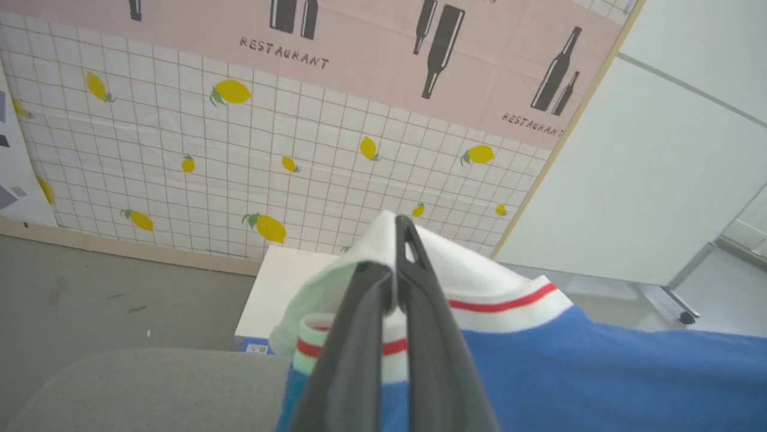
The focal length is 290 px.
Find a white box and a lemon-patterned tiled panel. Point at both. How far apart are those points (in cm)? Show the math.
White box: at (282, 288), depth ≈ 74.6 cm
Lemon-patterned tiled panel: at (240, 168), depth ≈ 71.2 cm
Gap in the image plane ≈ 31.9 cm
Depth gap = 74.6 − 71.2 = 3.4 cm
Total distance = √(gap in the image plane² + depth gap²) = √(31.9² + 3.4²) = 32.1 cm
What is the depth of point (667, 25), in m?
0.77
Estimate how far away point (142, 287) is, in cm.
78.7
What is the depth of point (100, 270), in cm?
79.3
